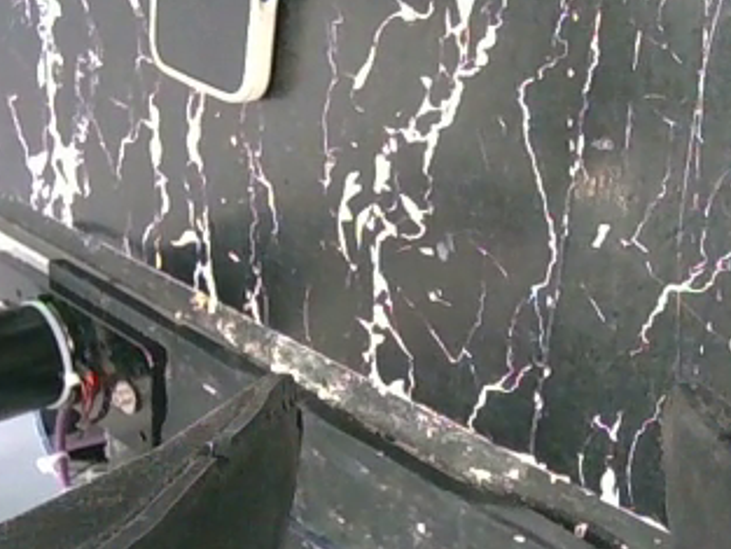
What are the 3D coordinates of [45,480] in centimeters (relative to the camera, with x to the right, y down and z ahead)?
(-21.3, 13.8, 64.6)

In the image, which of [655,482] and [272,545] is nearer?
[272,545]

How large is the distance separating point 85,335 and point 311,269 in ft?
0.693

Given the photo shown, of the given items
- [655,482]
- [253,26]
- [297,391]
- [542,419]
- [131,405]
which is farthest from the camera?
[131,405]

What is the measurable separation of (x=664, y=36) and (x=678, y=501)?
16.7 cm

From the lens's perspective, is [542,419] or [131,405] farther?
[131,405]

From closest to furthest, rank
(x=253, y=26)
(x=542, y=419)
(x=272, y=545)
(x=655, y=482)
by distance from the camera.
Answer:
(x=272, y=545) → (x=655, y=482) → (x=542, y=419) → (x=253, y=26)

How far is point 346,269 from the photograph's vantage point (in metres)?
0.378

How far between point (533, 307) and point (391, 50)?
0.108m

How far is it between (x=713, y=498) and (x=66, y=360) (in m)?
0.487

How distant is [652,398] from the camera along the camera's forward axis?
28.2 cm

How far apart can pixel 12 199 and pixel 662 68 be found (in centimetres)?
45.5

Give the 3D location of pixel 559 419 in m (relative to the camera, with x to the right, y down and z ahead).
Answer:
(0.067, 0.050, 0.312)

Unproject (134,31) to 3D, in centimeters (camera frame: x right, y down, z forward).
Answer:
(-11.0, -11.7, 45.9)

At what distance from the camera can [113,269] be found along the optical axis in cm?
52.5

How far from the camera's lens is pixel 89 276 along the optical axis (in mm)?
550

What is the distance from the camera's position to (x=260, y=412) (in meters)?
0.128

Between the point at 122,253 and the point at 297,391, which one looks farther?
the point at 122,253

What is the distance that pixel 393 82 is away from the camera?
1.111ft

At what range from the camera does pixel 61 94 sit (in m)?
0.524

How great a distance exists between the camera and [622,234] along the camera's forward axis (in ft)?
0.917

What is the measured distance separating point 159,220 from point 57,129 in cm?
10.5

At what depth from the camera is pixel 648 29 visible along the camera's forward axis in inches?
10.21
